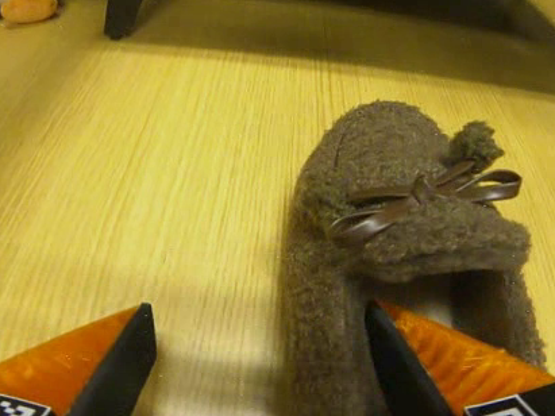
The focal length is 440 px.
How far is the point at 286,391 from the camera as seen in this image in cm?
15.7

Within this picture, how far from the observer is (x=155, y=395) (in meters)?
0.148

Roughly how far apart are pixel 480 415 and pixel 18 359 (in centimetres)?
11.8

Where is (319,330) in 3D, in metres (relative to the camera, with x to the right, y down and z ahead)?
(0.015, 0.050, 0.149)

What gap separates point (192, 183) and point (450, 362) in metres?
0.151

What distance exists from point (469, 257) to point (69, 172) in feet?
0.619

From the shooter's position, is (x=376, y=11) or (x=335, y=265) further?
(x=376, y=11)

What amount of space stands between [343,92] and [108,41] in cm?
17.7

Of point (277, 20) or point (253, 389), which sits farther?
point (277, 20)

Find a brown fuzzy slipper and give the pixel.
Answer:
(403, 234)

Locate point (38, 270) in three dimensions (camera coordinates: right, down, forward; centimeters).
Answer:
(-10.4, 3.6, 17.0)

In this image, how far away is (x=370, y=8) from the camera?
1.150ft

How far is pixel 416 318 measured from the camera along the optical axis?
141 mm

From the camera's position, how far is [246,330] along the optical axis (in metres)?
0.171

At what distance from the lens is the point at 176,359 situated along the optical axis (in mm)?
159

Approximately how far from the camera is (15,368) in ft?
0.320

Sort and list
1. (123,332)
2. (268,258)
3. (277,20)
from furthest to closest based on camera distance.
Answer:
(277,20) → (268,258) → (123,332)

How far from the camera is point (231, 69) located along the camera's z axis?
0.889 feet
